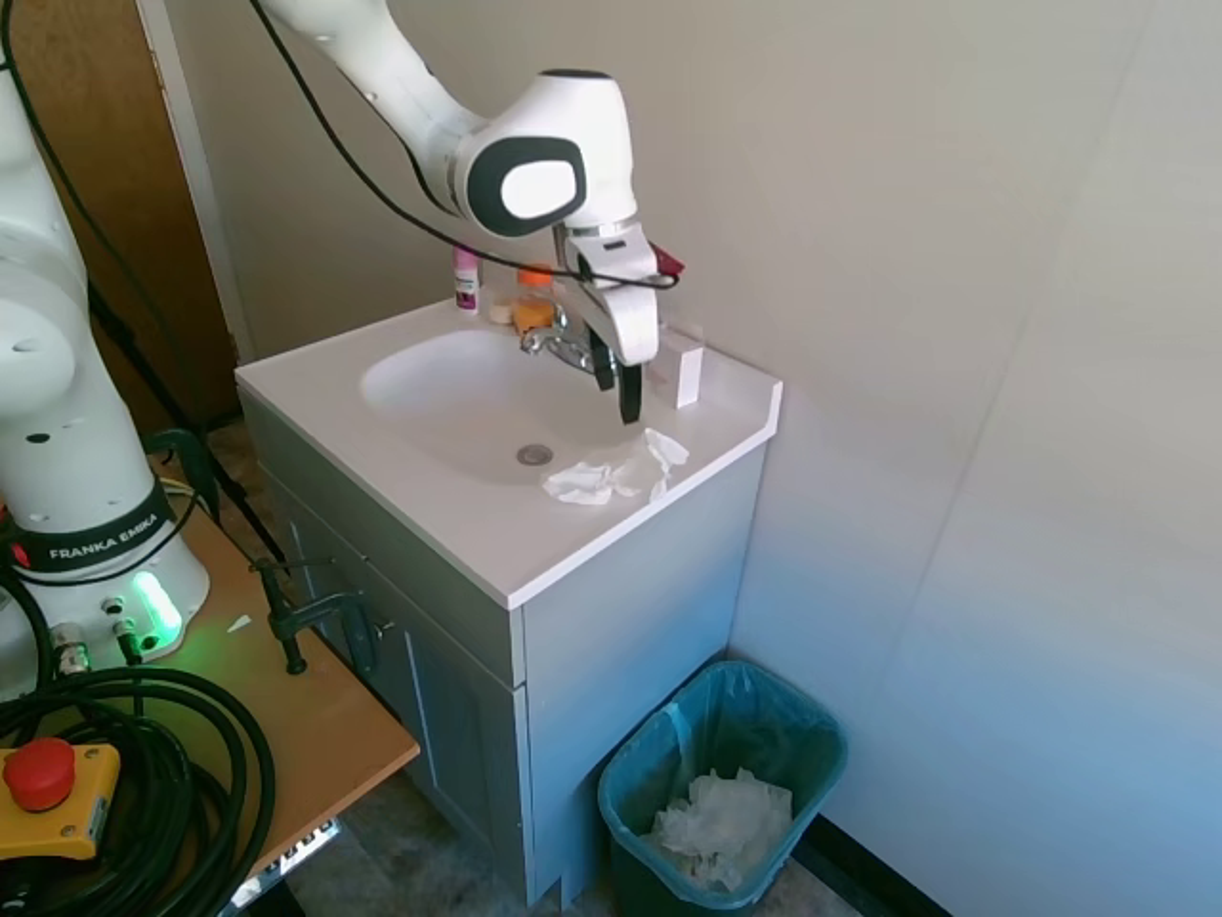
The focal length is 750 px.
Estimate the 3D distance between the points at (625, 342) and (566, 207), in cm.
13.4
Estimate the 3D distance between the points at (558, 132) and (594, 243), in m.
0.104
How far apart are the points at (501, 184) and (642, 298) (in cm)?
16.4
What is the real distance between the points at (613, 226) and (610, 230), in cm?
0.5
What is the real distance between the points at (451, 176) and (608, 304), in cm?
17.9
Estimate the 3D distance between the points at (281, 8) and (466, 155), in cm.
16.7
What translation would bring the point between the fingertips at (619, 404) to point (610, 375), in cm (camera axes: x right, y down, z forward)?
-1.1, -3.6, 2.4
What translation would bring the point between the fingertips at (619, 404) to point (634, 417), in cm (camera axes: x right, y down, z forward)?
1.6, 1.8, -4.1
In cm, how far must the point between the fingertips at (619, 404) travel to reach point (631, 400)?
6.0
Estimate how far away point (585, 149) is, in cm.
67.0
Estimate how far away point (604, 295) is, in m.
0.701
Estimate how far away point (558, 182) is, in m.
0.654
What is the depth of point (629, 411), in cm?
81.4
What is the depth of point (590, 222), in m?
0.708
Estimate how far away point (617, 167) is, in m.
0.690
